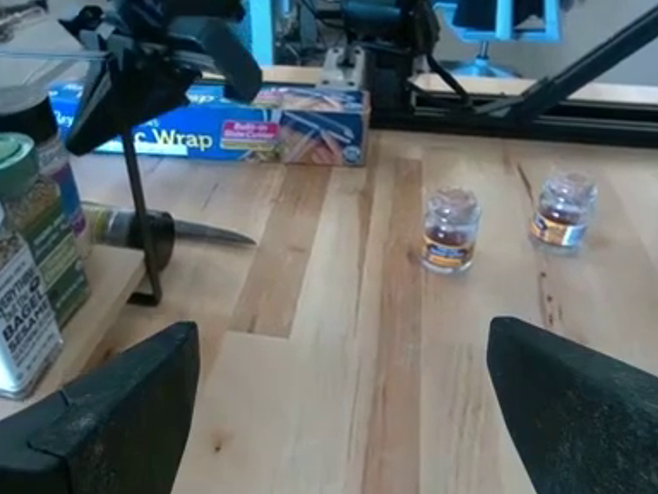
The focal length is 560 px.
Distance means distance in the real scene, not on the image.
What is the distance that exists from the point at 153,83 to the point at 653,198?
17.73 inches

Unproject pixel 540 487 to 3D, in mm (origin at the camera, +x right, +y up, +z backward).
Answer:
(34, -39, -92)

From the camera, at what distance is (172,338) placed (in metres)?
0.093

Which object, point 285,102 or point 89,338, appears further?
point 285,102

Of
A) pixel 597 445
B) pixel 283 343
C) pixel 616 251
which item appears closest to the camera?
pixel 597 445

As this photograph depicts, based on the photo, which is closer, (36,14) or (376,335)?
(376,335)

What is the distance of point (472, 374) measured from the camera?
35.5cm

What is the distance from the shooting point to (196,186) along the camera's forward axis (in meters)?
0.527

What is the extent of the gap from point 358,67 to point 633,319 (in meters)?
0.364

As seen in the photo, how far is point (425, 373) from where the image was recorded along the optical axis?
355mm

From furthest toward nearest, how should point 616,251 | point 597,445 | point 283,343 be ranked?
point 616,251 → point 283,343 → point 597,445

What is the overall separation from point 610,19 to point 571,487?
3669mm

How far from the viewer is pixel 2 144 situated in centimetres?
27.2

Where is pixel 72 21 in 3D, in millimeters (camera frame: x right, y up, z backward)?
(-174, 153, -363)

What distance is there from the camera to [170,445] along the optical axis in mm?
86

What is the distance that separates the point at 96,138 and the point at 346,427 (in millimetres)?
229

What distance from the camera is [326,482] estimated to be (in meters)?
0.294

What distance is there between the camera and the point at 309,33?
2.671m

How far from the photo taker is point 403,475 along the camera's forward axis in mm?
299

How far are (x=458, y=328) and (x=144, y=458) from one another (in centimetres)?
33.3

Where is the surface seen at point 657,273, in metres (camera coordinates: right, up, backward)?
(0.249, -0.020, -0.441)

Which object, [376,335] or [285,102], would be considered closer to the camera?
[376,335]

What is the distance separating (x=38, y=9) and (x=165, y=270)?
12.518ft
